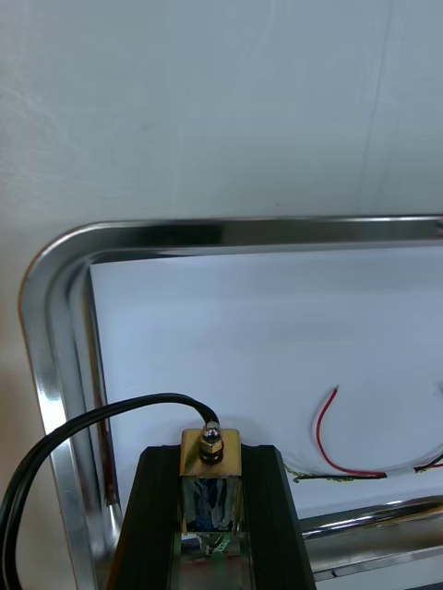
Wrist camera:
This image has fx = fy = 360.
Q: distance between the surface at (59, 458) and the surface at (397, 52)?
253mm

How far apart, point to point, are the surface at (158, 501) and the surface at (62, 70)?
160mm

How much extra depth does the surface at (250, 85) have over the surface at (158, 501)?
80mm

From where this photo was taken, how far away is the surface at (397, 52)?
168mm

I'm trying to figure out if the surface at (62, 70) or the surface at (59, 458) is closer to the camera. Which?
The surface at (62, 70)

Now find how far the surface at (412, 44) is from the surface at (281, 80).
65mm

